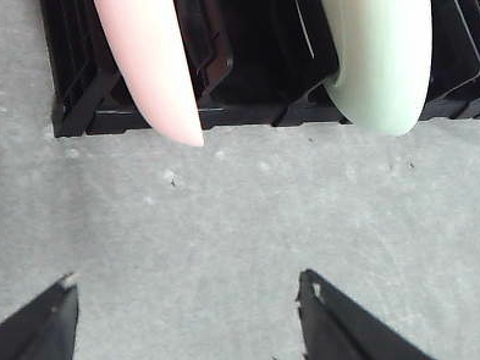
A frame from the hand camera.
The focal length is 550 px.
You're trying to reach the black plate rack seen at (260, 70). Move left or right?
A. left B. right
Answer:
B. right
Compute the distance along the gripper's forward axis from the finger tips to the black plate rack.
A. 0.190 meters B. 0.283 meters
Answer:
B. 0.283 meters
